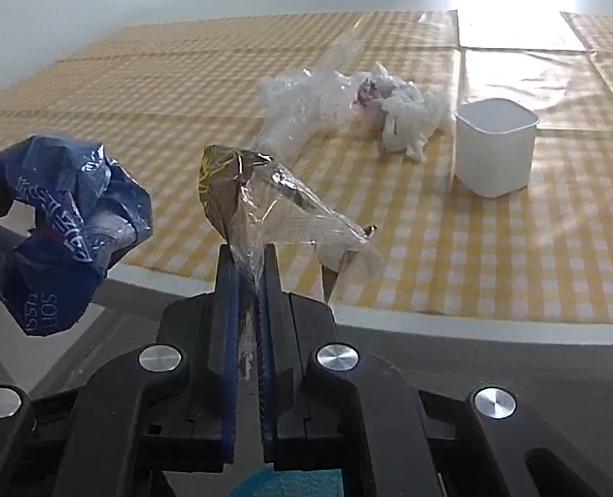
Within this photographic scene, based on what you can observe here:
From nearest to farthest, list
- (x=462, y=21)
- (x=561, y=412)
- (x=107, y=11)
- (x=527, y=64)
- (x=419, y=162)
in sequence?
(x=419, y=162) → (x=527, y=64) → (x=462, y=21) → (x=561, y=412) → (x=107, y=11)

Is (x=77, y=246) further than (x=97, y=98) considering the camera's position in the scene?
No

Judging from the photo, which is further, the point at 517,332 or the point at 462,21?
the point at 462,21

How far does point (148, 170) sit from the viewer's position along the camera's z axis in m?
0.479

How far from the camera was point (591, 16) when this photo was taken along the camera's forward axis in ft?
2.581

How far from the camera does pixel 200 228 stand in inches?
15.57

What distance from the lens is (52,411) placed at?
7.5 centimetres

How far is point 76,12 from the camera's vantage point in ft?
3.256

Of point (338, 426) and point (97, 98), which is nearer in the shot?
point (338, 426)

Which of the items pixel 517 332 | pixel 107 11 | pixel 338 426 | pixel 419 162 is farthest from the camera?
pixel 107 11

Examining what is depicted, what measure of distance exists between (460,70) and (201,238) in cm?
42.5

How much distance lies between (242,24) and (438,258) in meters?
0.786

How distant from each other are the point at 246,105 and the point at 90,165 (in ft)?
1.392

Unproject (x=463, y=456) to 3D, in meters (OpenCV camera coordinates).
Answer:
(0.025, 0.034, 0.074)

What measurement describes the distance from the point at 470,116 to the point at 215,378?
377mm

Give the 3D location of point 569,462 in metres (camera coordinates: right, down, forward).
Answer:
(0.039, 0.033, 0.063)

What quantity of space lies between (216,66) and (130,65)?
0.625ft

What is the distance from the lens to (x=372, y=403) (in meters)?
0.076

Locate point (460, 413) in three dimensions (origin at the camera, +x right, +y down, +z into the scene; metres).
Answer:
(0.025, 0.028, 0.078)

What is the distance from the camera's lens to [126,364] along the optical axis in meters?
0.082

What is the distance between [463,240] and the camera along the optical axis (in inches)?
13.92

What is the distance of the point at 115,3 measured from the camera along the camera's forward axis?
1.110m

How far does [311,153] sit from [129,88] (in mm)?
374
